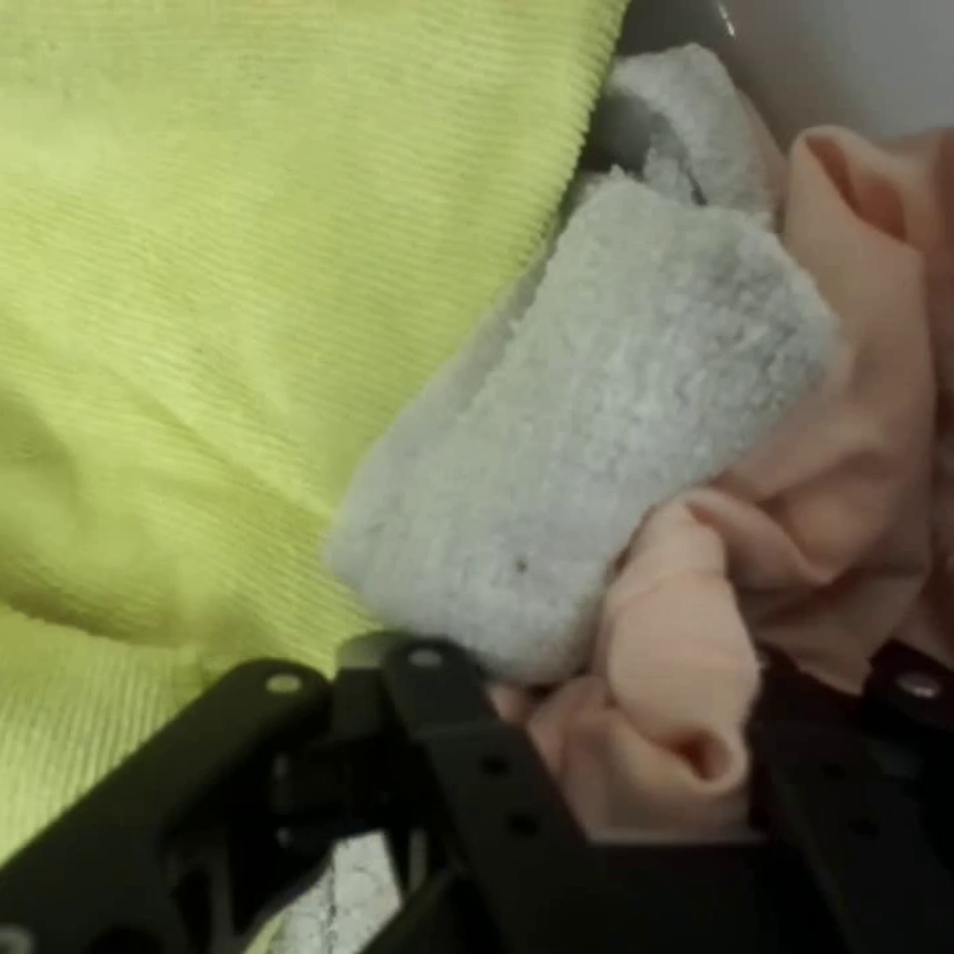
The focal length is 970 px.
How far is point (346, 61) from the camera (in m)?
0.146
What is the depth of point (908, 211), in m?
0.144
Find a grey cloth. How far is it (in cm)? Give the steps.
Location: (604, 398)
Opposite edges: (452, 639), (758, 158)
Apparent size = √((758 − 452)² + (639 − 158)²) = 570 px
True size ≈ 8.3 cm
Distance = focal length × true size ÷ apparent size = 970 × 8.3 ÷ 570 = 14.1 cm
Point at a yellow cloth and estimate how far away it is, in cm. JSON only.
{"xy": [100, 265], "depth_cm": 16.8}
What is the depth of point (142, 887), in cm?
8.7
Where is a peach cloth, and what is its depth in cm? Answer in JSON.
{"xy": [684, 649], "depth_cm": 11.9}
